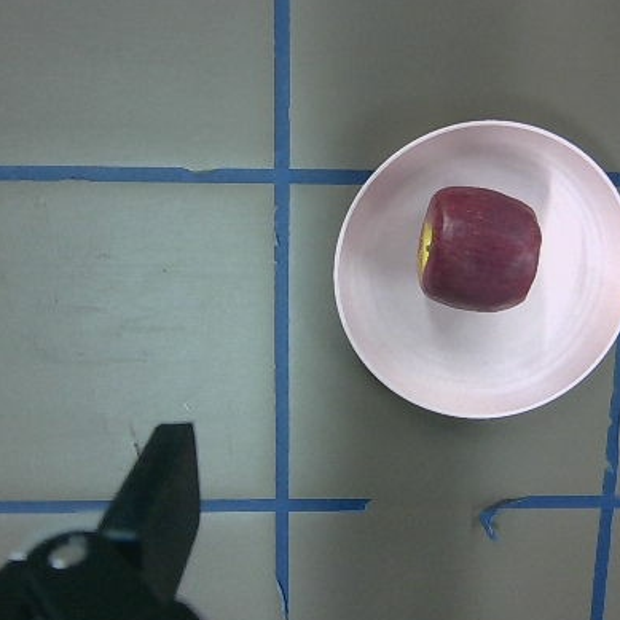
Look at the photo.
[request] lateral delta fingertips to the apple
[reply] Just about 4.9 cm to the right.
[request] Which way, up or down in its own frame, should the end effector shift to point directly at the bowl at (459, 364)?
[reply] Shift down.
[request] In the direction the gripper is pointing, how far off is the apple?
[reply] Approx. 27.5 cm.
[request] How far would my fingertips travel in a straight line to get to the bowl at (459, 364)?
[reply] About 36.6 cm.
